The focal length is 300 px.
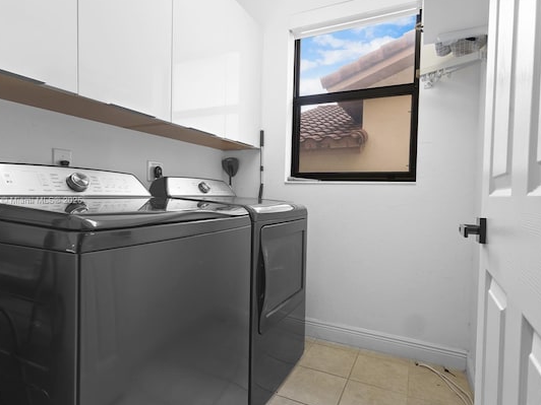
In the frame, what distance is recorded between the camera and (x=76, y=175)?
53.9 inches

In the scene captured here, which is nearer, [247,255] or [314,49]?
[247,255]

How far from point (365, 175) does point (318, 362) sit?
137cm

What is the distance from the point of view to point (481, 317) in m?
0.90

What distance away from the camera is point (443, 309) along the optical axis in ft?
6.35

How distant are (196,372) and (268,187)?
1625 millimetres

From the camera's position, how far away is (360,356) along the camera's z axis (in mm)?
2052

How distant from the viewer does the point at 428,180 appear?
6.48ft

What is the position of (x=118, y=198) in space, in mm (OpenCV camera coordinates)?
(-694, -19, 1402)

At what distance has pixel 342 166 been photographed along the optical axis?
7.95ft

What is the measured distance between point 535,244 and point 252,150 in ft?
7.27

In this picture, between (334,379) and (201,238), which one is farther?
(334,379)

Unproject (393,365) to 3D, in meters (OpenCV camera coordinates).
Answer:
(0.79, 1.06, 1.94)

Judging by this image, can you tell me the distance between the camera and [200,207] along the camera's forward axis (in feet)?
3.97

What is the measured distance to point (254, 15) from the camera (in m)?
2.53

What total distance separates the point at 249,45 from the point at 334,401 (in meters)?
2.39

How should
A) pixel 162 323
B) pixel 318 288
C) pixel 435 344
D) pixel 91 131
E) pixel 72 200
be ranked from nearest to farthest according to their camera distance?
pixel 162 323, pixel 72 200, pixel 91 131, pixel 435 344, pixel 318 288

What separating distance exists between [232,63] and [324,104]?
82 cm

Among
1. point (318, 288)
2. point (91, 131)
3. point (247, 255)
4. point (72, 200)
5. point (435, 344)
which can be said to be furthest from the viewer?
point (318, 288)

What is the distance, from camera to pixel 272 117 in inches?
96.6

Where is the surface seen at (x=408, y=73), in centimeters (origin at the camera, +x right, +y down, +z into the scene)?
(100, -94, 216)

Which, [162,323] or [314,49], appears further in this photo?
[314,49]

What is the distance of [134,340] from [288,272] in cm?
107
